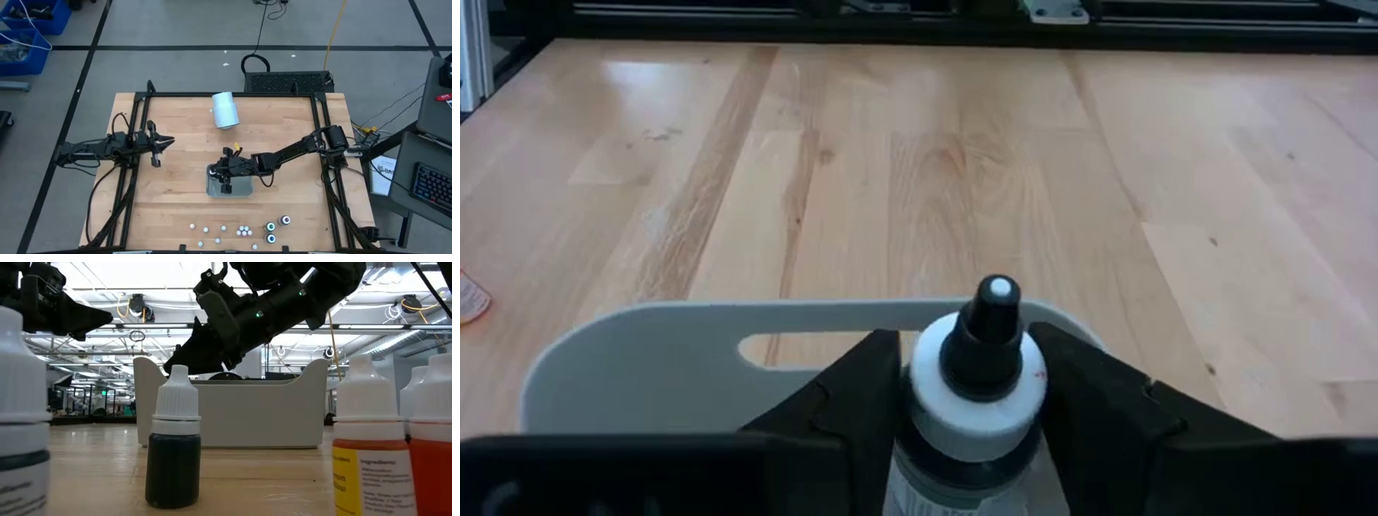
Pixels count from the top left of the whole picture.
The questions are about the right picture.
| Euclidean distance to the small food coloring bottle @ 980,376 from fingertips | 25 millimeters |
